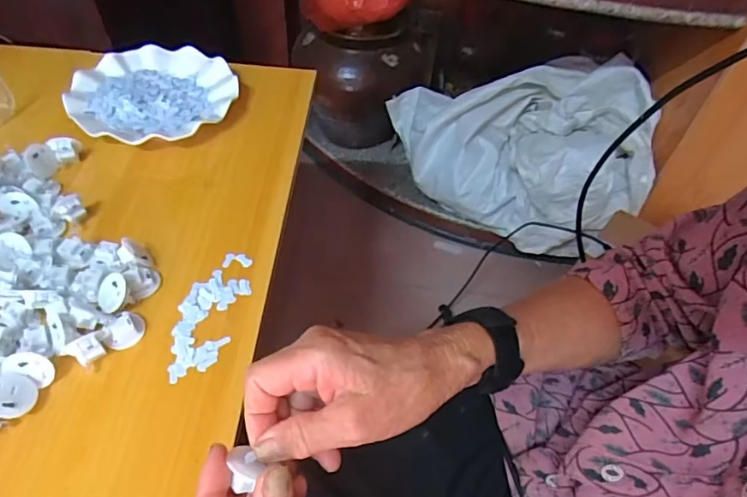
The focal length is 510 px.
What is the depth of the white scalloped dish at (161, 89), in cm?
59.3
